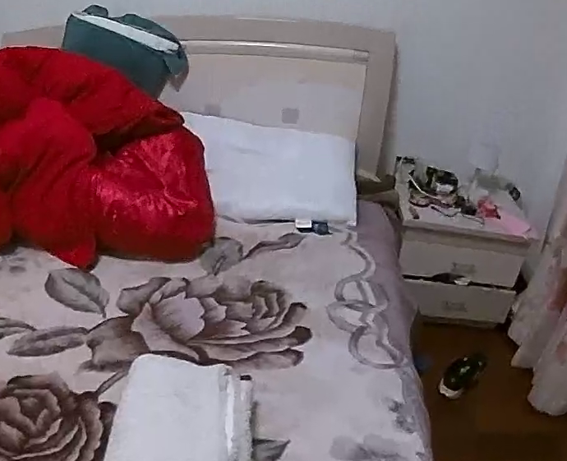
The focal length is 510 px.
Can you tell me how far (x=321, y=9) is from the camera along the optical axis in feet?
5.192

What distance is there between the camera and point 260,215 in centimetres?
147.2

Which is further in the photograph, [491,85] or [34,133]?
[491,85]

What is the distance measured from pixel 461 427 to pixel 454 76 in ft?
3.899

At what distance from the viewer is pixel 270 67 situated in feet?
5.353

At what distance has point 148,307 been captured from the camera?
3.690 ft

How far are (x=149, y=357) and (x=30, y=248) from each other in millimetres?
686

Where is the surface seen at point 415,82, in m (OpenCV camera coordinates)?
(0.438, -0.534, 1.679)

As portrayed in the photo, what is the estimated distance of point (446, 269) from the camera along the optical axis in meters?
1.643

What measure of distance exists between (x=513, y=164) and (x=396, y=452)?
4.510ft

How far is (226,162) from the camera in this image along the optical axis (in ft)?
5.106

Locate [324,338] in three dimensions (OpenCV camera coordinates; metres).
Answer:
(0.086, 0.230, 1.054)

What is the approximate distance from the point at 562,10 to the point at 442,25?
17.73 inches

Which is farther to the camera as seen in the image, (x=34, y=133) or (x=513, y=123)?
(x=513, y=123)

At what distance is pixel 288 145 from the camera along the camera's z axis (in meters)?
1.626

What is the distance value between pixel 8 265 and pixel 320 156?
0.983 metres

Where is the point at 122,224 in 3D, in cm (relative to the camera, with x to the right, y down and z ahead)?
(-39.9, -2.8, 122.3)

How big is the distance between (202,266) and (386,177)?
75.9cm

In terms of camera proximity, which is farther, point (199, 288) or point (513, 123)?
point (513, 123)

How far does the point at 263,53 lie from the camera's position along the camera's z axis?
1.618 meters

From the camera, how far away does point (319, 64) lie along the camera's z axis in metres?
1.625
